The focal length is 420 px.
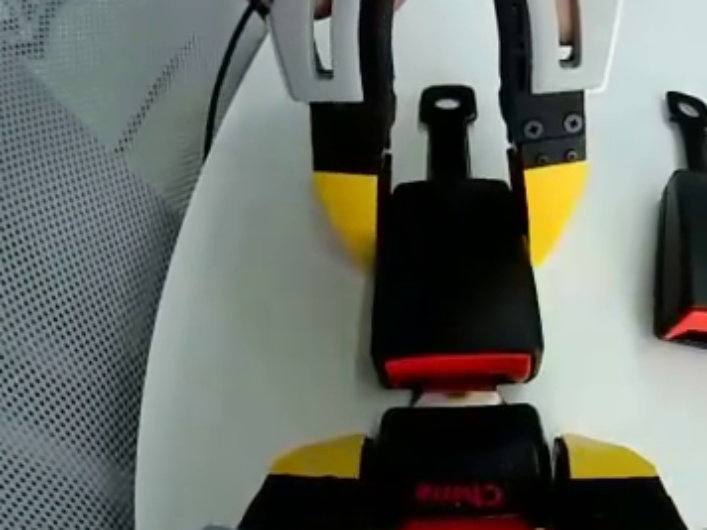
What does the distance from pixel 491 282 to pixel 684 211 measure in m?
0.084

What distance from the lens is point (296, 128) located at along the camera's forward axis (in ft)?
0.698

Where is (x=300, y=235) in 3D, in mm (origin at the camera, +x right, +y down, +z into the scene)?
(-22, -12, 176)

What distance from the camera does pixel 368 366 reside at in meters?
0.141

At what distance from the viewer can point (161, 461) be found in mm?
137

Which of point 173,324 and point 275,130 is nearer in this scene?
point 173,324

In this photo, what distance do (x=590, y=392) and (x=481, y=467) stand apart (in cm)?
5.1

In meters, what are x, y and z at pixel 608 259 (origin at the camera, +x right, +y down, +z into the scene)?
(0.097, -0.002, 0.141)

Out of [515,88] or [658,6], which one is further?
[658,6]

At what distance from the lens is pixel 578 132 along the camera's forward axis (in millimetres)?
111

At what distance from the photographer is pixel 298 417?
13.6cm

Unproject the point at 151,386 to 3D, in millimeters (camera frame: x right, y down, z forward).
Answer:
(-85, 48, 154)

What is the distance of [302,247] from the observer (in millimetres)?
172

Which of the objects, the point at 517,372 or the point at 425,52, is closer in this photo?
the point at 517,372

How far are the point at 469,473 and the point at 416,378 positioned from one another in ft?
0.106

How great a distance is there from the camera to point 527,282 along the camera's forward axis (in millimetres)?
117

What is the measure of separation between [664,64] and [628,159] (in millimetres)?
111

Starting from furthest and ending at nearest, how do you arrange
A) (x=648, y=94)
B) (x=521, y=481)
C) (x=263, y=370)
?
(x=648, y=94) → (x=263, y=370) → (x=521, y=481)

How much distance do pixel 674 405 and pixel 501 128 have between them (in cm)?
14.5

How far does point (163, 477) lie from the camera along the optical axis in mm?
134

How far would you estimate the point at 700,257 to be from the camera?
0.354 feet

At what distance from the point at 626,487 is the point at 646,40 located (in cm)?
29.0

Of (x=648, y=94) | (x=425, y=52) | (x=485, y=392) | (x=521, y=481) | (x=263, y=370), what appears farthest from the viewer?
(x=425, y=52)
